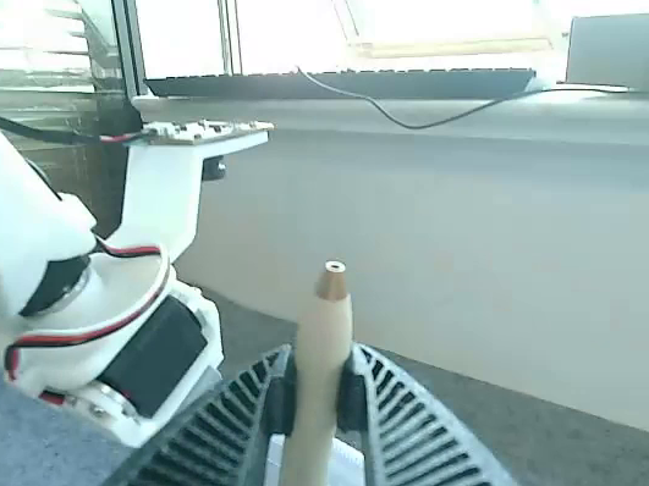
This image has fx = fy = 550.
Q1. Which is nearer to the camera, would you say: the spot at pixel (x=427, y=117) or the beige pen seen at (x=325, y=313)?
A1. the beige pen seen at (x=325, y=313)

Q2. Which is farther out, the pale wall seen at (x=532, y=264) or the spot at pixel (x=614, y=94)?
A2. the pale wall seen at (x=532, y=264)

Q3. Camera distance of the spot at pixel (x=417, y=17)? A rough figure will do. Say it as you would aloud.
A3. sixty-eight centimetres

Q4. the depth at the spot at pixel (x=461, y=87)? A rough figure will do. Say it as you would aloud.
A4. forty centimetres

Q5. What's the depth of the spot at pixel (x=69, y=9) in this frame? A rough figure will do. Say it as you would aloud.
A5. sixty centimetres

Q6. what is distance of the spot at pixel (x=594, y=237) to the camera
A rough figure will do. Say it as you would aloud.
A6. forty-four centimetres

